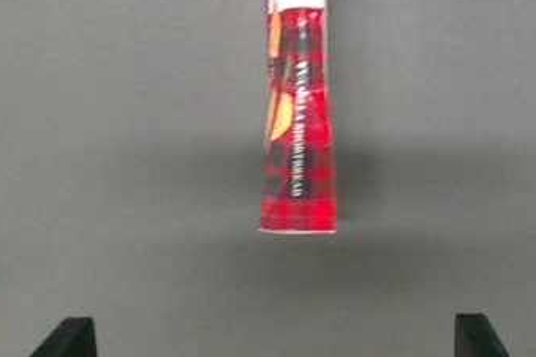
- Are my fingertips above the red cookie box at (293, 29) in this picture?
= no
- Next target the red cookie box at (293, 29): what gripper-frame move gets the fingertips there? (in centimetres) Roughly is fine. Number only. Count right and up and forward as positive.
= +0, +8, +16
